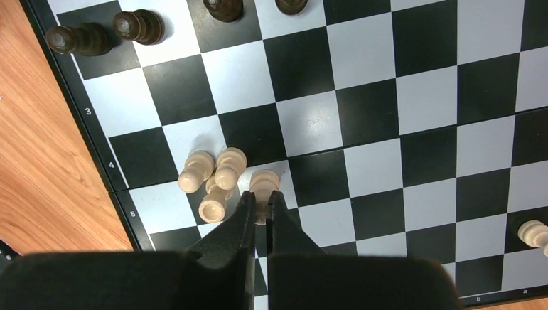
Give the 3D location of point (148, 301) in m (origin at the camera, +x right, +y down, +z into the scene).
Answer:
(-0.012, 0.015, 0.030)

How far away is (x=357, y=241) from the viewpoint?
0.192m

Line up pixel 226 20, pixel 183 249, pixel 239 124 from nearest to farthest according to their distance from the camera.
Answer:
pixel 226 20 → pixel 239 124 → pixel 183 249

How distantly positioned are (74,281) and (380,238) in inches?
7.34

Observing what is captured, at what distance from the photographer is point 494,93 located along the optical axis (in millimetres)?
159

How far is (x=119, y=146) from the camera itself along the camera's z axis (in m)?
0.170

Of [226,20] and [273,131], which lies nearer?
[226,20]

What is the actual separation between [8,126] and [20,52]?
4.6cm

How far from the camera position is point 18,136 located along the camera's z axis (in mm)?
185

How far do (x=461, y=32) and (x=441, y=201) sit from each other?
95mm

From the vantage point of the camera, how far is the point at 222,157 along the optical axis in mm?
164

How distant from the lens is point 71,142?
0.186 m

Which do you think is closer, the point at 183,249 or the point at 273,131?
the point at 273,131

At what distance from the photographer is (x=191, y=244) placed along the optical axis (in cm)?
19.4

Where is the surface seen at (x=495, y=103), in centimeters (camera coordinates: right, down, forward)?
(11.8, -2.8, 16.1)

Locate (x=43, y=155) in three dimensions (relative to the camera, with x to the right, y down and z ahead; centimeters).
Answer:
(-14.3, 0.0, 18.9)

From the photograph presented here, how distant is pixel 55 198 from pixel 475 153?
26.1 centimetres

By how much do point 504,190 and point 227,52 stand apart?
0.178 m

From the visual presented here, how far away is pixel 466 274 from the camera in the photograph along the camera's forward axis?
7.94 inches

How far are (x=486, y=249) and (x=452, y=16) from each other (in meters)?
0.146

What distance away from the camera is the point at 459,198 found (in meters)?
0.181

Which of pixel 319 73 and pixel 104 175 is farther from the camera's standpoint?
pixel 104 175

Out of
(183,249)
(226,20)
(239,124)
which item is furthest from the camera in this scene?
(183,249)
